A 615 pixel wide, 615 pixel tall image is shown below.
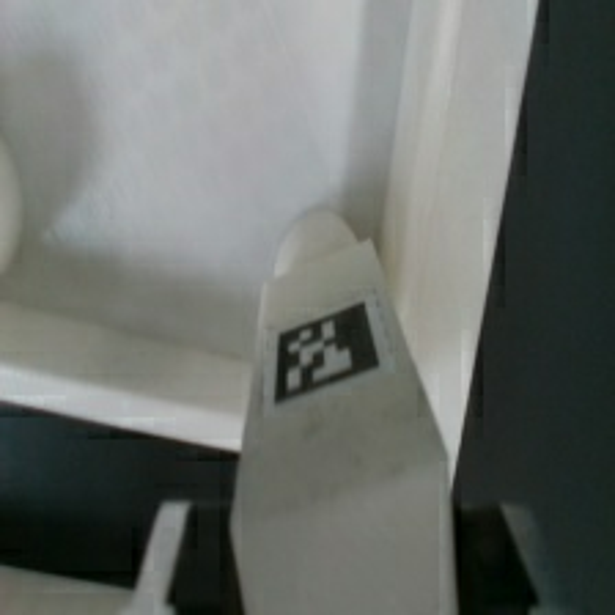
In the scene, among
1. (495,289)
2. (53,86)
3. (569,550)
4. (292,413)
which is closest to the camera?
(292,413)

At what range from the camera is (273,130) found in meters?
0.14

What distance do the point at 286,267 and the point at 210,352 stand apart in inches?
1.33

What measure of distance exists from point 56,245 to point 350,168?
0.10 m

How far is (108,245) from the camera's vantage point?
145mm

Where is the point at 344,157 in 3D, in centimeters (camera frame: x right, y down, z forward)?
(1.1, -2.7, 14.6)

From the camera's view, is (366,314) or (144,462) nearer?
(366,314)

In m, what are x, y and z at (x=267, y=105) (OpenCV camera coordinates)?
(-0.014, -0.036, 0.141)

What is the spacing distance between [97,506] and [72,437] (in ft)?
0.06

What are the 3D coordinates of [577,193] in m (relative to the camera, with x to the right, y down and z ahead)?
(0.096, -0.022, 0.157)

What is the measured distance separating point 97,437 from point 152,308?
0.121ft

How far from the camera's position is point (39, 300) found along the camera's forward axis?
147 mm

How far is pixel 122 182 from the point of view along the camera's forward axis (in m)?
0.14

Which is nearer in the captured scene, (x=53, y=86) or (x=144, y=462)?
(x=53, y=86)

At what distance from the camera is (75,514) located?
0.17 metres

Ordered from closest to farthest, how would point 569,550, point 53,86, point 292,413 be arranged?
point 292,413, point 53,86, point 569,550

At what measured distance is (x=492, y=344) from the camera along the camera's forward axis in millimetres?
165

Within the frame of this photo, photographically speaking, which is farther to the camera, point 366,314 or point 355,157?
point 355,157

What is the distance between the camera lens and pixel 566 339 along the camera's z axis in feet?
0.55

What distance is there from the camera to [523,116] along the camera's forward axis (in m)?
0.15

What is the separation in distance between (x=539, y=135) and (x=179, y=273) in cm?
12.8

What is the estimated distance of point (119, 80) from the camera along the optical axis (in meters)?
0.14

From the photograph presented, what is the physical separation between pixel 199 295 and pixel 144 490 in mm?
50
